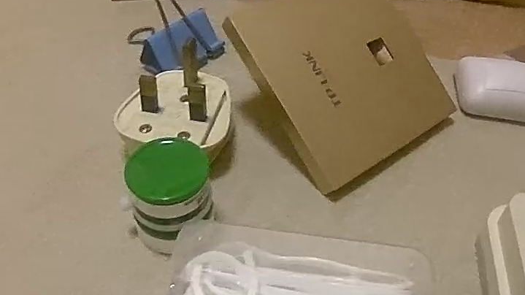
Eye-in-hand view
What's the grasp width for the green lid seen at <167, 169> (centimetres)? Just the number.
3.0
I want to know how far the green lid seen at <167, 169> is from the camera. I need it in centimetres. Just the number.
18.7
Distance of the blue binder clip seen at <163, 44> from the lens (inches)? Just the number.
10.2
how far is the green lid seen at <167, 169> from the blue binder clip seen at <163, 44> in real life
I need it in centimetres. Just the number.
10.0
